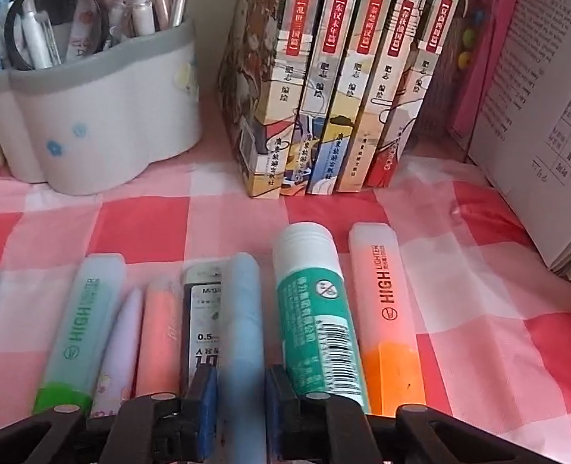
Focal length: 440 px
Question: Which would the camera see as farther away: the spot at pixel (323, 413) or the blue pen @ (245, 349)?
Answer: the blue pen @ (245, 349)

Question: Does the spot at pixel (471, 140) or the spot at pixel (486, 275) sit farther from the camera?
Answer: the spot at pixel (471, 140)

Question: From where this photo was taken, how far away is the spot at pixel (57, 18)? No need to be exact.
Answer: around 8 inches

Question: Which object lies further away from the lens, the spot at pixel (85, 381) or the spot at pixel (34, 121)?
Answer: the spot at pixel (34, 121)

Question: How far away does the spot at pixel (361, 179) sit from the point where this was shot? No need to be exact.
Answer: around 10 inches

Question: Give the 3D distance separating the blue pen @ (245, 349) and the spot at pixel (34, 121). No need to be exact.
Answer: around 7 inches

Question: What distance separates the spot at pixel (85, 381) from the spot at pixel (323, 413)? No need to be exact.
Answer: around 4 inches

